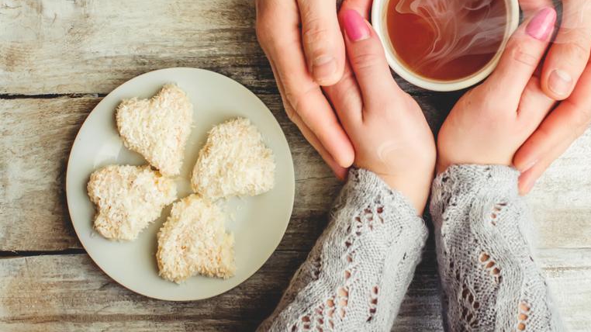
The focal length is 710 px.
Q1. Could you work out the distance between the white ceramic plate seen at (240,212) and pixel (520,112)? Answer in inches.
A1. Close to 7.5 inches.

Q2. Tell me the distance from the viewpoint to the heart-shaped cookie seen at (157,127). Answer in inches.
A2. Maybe 17.6 inches.

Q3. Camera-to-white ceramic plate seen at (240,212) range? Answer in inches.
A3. Roughly 18.1 inches from the viewpoint.

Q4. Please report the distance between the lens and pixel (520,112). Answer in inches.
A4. About 17.3 inches.

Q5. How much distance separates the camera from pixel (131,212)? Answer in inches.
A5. It's about 17.6 inches away.

